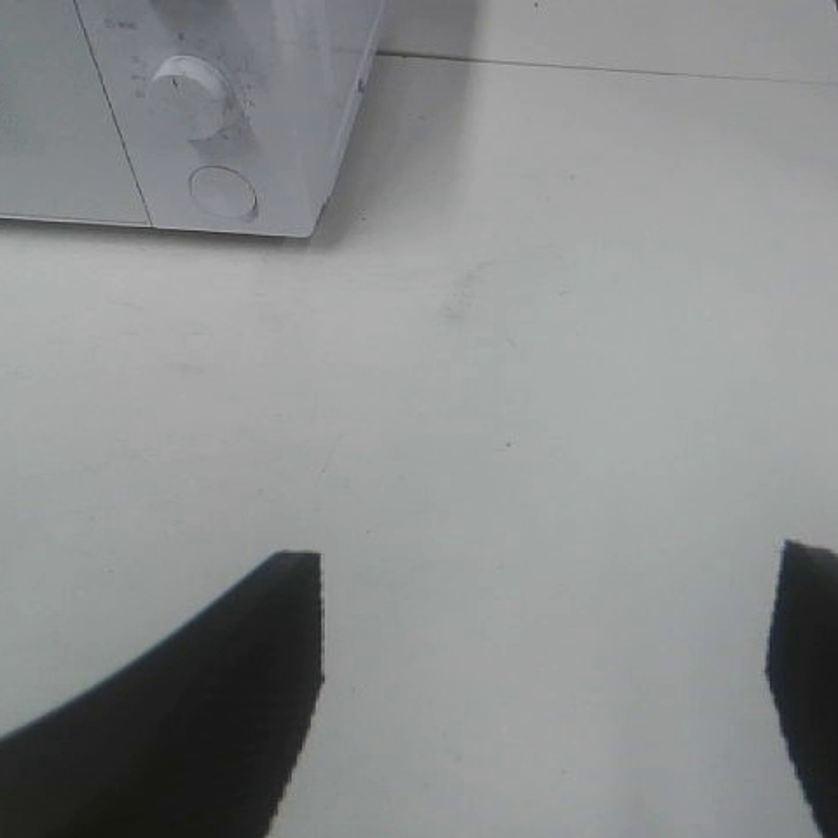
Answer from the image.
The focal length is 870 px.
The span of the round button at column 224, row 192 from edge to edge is 4 centimetres.
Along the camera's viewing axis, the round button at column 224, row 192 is 49 centimetres out.
